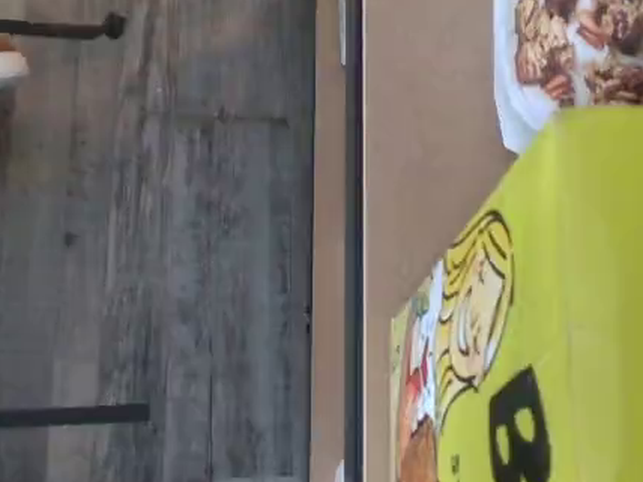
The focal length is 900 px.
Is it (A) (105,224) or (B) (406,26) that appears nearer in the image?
(B) (406,26)

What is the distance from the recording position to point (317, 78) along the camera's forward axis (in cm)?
105.4

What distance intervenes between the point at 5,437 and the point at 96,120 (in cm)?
37.7

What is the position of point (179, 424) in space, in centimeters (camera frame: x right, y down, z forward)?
(-15.4, 20.0, 99.1)

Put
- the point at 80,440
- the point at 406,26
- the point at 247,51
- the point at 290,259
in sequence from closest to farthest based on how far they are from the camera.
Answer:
the point at 406,26, the point at 80,440, the point at 290,259, the point at 247,51

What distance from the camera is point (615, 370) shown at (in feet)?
0.421

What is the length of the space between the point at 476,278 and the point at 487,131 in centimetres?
14.0

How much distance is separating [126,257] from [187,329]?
109 millimetres

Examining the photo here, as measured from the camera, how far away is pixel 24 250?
3.438 ft

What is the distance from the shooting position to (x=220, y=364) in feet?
3.328

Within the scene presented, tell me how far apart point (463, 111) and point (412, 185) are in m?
0.033

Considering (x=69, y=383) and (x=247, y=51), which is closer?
(x=69, y=383)

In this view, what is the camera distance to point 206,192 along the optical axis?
3.544 ft

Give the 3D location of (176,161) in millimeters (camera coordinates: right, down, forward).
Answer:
(-170, -93, 1091)

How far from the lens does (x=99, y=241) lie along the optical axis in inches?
41.52

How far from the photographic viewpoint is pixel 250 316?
1034 mm

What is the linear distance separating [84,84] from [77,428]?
1.343 feet

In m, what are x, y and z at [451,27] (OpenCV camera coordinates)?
(0.046, -0.075, 0.321)

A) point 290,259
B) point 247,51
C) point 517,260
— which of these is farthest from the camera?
point 247,51

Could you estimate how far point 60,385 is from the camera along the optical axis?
39.34 inches

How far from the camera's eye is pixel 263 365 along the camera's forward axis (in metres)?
1.016

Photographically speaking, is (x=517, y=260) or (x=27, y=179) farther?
(x=27, y=179)

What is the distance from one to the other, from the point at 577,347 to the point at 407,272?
0.533ft
